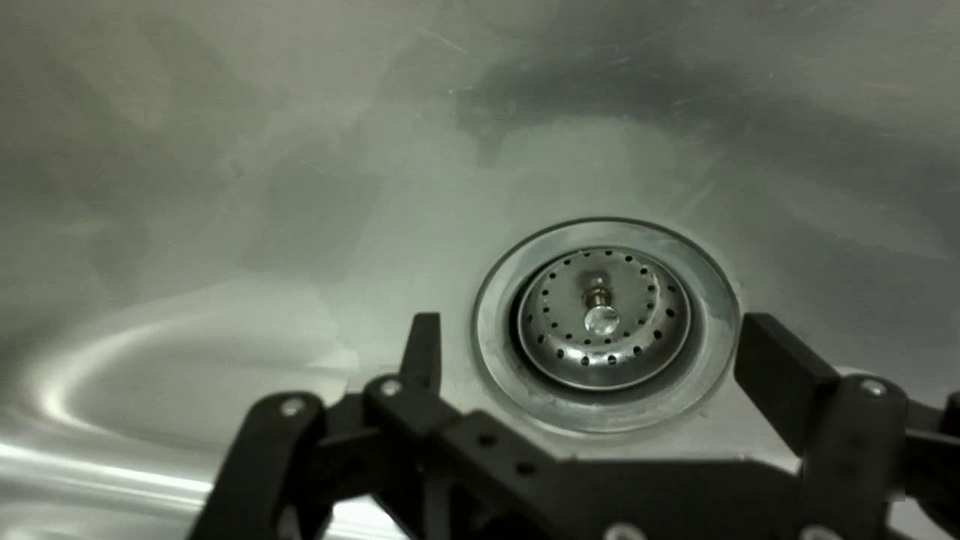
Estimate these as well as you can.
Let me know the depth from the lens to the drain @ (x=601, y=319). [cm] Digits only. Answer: 25.4
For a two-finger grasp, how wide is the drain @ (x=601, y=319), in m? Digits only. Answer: 0.077
